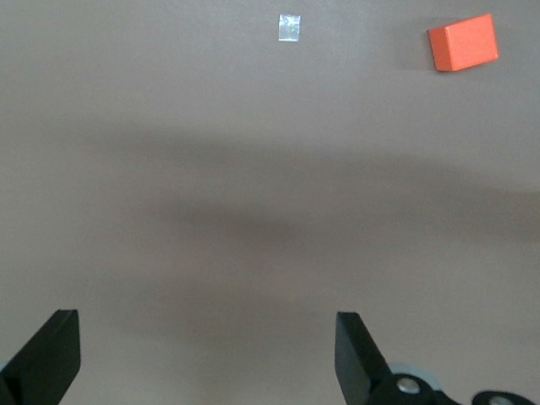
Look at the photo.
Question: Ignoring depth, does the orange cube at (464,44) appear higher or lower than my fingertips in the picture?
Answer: higher

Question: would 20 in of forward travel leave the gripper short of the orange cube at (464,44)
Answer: no

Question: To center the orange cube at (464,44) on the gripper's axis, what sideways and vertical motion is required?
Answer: right 10.0 in / up 6.1 in

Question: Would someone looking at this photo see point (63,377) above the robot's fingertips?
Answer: no

